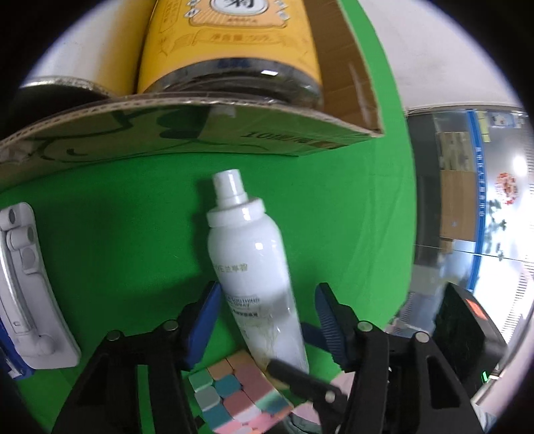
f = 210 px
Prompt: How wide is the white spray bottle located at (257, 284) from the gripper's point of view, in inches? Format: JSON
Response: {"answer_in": 1.6}

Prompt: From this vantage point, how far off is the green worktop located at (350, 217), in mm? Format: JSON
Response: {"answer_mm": 233}

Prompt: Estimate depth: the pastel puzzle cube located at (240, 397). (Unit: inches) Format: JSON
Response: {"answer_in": 4.4}

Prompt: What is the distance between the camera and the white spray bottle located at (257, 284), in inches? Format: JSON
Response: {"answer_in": 4.2}

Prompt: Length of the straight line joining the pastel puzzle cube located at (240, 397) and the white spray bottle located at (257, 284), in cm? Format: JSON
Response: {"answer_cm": 9.4}

